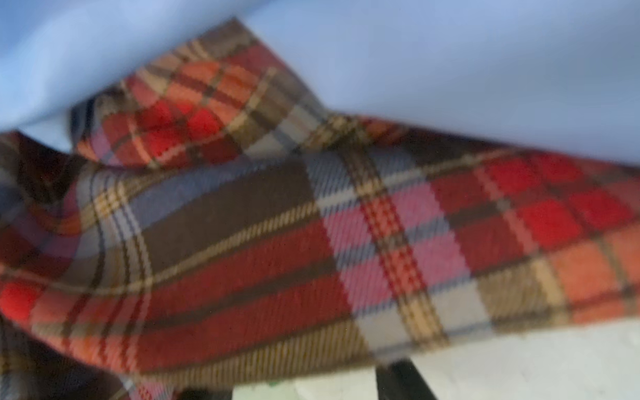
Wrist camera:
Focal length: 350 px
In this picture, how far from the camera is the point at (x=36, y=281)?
about 3.0 inches
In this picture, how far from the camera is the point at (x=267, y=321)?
about 2.5 inches
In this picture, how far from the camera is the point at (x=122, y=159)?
about 3.4 inches
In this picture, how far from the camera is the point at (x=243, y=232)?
about 2.7 inches
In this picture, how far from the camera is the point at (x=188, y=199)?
about 3.0 inches
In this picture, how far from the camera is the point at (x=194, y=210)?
about 2.9 inches
